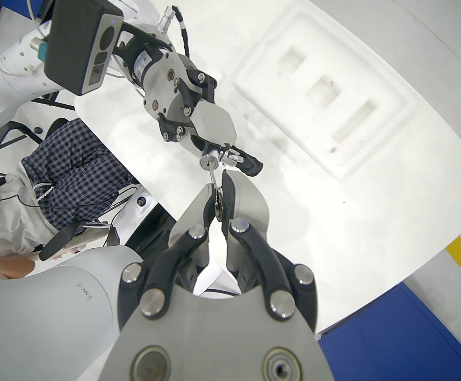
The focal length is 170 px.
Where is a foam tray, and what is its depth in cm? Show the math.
Pixel: (374, 79)
Opposite edges: (285, 133), (365, 44)
Span in the image = √((365 − 285)² + (133 − 44)²) = 120 px
True span ≈ 22.9 cm
Depth = focal length × true span / span in the image = 170 × 22.9 / 120 = 32.4 cm
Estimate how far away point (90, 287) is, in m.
0.33
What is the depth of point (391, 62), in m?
0.31
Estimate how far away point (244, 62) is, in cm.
38.6
